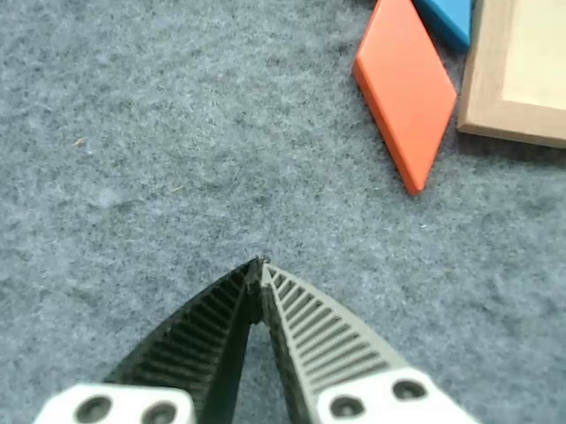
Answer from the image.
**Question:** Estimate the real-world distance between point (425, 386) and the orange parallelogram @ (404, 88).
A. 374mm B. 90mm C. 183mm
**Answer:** B

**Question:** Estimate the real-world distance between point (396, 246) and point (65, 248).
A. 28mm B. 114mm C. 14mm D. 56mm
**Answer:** B

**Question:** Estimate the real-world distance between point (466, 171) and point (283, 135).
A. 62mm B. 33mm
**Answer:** A

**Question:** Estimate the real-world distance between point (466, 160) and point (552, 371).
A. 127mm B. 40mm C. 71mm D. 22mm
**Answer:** C

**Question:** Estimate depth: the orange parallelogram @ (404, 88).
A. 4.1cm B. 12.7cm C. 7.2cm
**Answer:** B

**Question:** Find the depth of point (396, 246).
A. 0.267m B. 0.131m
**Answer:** B

